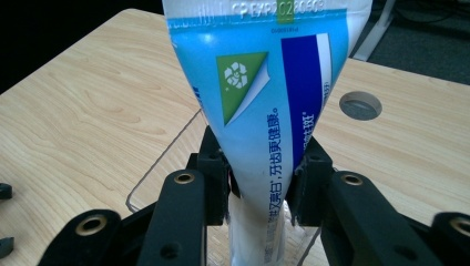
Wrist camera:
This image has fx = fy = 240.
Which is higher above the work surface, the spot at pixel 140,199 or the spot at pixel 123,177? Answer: spot at pixel 140,199
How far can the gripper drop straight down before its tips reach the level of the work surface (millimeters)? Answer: 152
